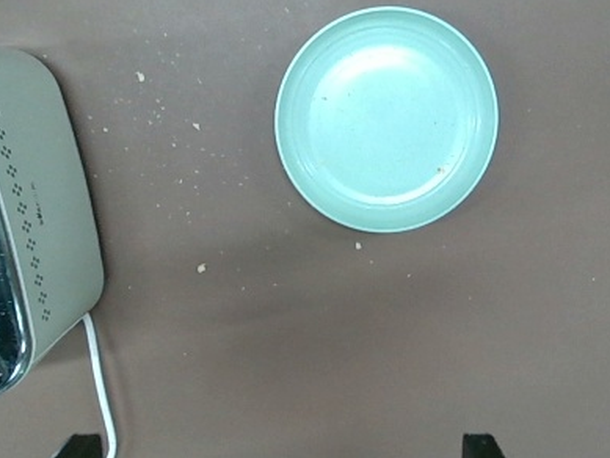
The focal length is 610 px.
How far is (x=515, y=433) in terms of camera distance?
0.63 meters

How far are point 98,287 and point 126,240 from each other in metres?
0.05

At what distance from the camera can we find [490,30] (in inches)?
21.38

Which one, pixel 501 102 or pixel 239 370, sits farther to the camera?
pixel 239 370

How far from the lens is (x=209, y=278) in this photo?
593mm

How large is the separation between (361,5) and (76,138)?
28.7 cm

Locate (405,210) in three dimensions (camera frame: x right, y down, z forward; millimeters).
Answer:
(95, -17, 569)

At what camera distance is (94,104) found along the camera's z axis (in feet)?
1.82

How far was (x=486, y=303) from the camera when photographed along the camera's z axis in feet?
1.97

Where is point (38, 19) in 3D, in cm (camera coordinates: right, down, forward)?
(-23.6, -18.6, 54.0)

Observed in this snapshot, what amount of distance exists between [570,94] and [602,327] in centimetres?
23.7

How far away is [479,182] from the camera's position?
22.59 inches

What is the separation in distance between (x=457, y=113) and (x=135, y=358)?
391 mm

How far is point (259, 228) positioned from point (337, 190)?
0.273ft

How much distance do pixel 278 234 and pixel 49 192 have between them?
8.13 inches

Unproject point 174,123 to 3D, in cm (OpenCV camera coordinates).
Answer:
(-11.9, -9.8, 56.0)

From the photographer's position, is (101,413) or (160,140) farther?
(101,413)

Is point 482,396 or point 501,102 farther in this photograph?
point 482,396

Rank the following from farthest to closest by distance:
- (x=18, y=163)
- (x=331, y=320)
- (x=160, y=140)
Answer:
(x=331, y=320), (x=160, y=140), (x=18, y=163)

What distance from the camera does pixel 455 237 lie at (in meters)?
0.59

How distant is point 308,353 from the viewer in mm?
611

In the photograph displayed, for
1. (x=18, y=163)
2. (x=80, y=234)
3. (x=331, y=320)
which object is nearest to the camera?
(x=18, y=163)

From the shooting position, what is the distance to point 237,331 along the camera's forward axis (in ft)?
1.99
